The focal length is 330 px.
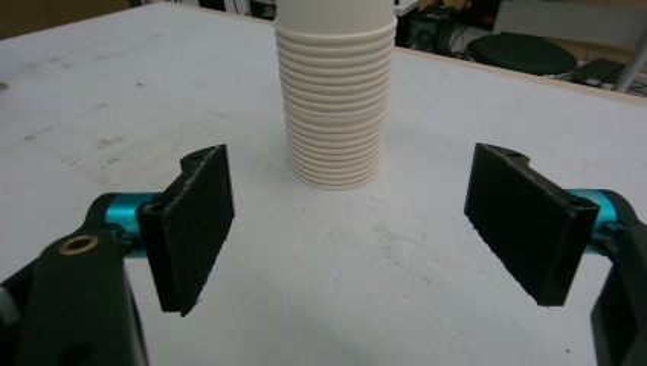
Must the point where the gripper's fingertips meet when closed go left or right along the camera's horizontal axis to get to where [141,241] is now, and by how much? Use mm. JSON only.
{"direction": "left", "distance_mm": 53}

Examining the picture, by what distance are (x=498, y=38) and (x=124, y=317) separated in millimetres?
1307

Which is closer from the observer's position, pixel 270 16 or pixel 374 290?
pixel 374 290

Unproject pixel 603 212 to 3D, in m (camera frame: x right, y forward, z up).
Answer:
(0.064, 0.076, -0.007)

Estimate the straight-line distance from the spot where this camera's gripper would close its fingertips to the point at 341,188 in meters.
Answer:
0.125

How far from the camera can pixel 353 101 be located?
0.641ft

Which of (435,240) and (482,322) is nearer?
(482,322)

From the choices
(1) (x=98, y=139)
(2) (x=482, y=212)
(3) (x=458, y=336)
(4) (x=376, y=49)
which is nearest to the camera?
(2) (x=482, y=212)

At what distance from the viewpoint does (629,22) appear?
142.4 cm

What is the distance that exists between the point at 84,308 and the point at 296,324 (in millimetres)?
126

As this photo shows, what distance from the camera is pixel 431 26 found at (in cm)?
159.0

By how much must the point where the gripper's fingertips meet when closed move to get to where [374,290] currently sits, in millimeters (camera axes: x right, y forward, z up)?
(19, 66, -52)

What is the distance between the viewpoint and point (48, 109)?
331 millimetres

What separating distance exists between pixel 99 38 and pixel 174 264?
56.2 cm

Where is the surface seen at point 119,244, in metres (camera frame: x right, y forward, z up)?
(-0.042, 0.069, -0.013)

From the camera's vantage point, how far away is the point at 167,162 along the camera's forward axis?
0.264 metres

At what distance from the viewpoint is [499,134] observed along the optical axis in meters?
0.290

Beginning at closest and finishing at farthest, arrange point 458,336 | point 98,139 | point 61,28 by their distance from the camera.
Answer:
point 458,336 < point 98,139 < point 61,28

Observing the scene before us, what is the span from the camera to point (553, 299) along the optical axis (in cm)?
7.6

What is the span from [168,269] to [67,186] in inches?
8.98

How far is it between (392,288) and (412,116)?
7.32 inches

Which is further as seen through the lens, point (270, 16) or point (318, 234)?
point (270, 16)

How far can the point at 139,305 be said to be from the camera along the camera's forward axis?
0.173 meters

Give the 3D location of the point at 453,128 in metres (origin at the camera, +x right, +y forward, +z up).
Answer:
(0.117, 0.298, 0.048)

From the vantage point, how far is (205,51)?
44.8 centimetres

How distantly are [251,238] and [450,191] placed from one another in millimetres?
142

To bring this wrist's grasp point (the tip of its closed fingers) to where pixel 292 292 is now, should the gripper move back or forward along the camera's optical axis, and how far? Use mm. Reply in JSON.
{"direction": "forward", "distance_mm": 66}
